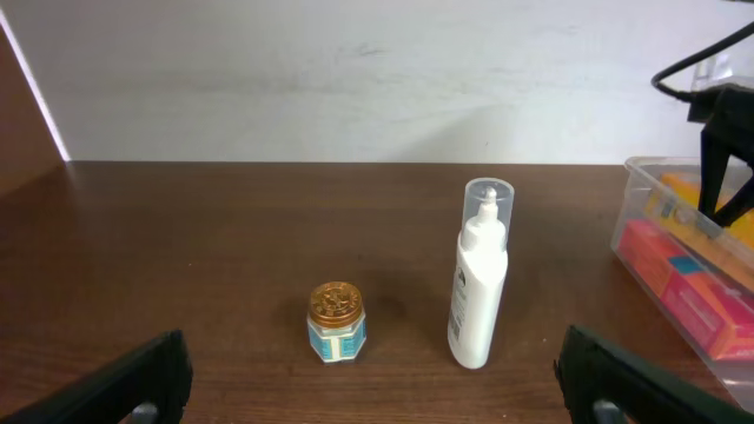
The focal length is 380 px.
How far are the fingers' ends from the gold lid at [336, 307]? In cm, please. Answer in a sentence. The distance separating the gold lid at [336, 307] from the fingertips is 18.4 cm.
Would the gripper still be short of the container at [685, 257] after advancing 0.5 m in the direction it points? No.
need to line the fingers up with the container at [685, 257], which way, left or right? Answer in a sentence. For alignment with the container at [685, 257], the direction of travel is right.
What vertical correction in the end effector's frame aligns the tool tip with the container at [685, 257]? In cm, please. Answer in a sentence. The up/down move of the end effector in its own frame that lines it up with the container at [685, 257] is 9.7 cm down.
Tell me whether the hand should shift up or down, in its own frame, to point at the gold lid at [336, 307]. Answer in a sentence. To aim directly at the gold lid at [336, 307], the end effector must shift, in its own frame, down.
